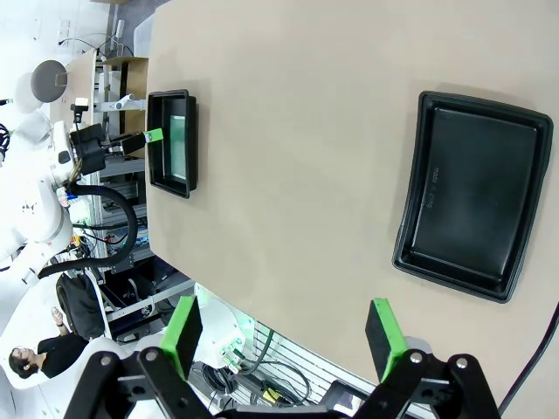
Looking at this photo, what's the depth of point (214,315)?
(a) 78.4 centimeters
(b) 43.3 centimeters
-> a
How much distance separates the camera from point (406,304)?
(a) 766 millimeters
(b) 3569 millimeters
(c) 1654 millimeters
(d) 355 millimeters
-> d
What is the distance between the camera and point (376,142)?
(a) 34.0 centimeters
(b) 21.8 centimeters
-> a
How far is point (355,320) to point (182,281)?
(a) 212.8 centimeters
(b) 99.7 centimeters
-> a
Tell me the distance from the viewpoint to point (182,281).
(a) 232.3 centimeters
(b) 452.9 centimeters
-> a
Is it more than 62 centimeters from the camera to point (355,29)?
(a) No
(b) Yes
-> a
